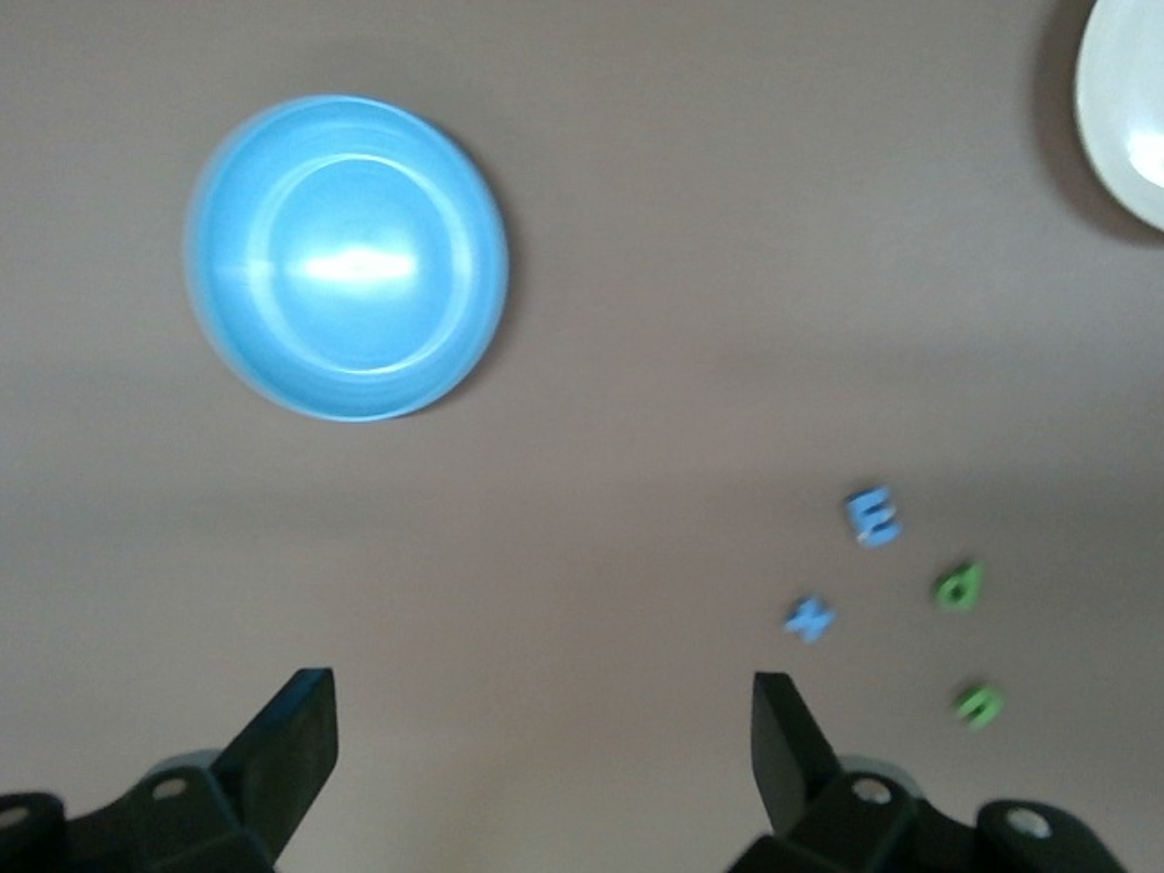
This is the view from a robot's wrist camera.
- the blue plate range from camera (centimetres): 45.9
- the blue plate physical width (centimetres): 20.3
